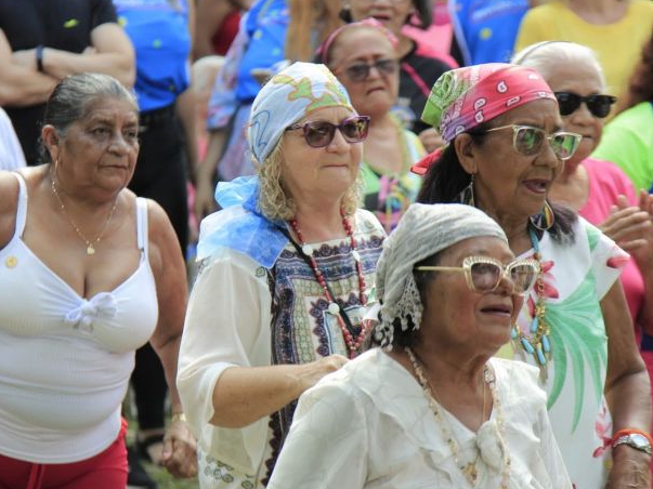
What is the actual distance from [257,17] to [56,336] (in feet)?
21.8

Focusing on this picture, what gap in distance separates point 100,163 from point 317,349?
1473mm

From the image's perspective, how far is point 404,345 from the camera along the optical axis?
25.0ft

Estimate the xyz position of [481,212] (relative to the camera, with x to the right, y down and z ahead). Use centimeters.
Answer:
(36, -7, 765)

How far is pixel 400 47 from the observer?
14826 millimetres

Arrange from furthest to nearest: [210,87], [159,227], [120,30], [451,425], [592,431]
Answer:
1. [210,87]
2. [120,30]
3. [159,227]
4. [592,431]
5. [451,425]

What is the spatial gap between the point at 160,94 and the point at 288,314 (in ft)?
24.1

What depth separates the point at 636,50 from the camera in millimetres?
14711

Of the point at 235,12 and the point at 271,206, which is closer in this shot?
the point at 271,206

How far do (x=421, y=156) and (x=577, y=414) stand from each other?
448cm

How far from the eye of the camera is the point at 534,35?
14.8 meters

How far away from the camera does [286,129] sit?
30.9 ft

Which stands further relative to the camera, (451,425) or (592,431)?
(592,431)

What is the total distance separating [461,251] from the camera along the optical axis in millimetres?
7497

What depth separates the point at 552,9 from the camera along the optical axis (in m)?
14.8

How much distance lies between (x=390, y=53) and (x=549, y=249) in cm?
399

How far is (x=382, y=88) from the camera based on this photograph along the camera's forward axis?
41.9 ft

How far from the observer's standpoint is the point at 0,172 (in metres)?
10.1

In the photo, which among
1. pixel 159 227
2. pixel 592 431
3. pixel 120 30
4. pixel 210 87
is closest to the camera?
pixel 592 431

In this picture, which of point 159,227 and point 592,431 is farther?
point 159,227

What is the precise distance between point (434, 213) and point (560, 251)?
1.44 metres

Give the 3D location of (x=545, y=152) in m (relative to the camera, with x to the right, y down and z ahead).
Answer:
(0.59, -0.25, 8.79)

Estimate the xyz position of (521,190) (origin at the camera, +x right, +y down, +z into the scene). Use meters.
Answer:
(0.52, -0.14, 8.80)
